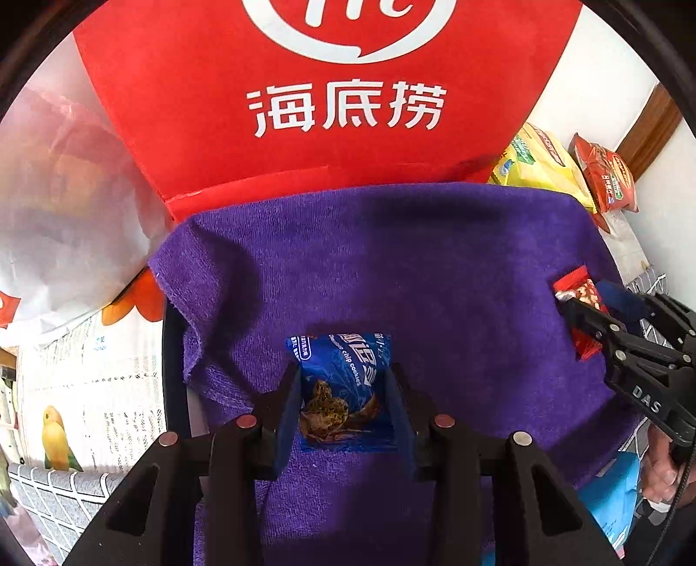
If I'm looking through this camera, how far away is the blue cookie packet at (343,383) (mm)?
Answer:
114 mm.
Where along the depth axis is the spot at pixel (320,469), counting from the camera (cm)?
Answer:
11.4 cm.
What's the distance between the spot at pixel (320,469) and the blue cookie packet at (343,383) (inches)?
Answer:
1.9 in.
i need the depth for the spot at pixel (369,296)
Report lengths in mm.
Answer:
153 mm.
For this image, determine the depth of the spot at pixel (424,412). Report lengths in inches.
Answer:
3.1 in.
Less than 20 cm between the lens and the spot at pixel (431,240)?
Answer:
Yes.
